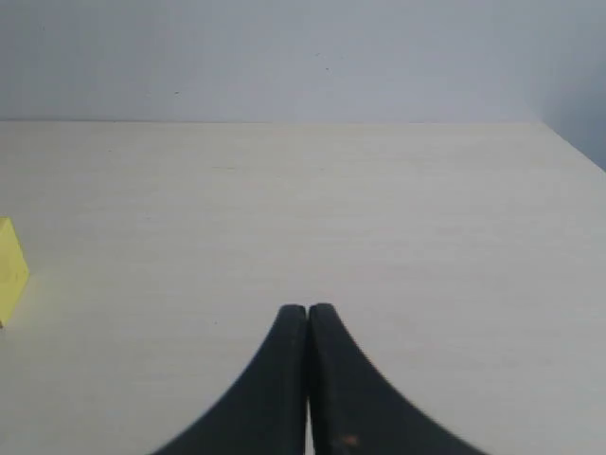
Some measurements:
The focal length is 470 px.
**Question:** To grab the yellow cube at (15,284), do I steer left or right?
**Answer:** I'm going with left.

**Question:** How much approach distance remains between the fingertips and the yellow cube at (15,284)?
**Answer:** Approximately 22.6 cm.

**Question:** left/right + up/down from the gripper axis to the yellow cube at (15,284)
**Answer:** Shift 22.2 cm to the left and 11.0 cm down.

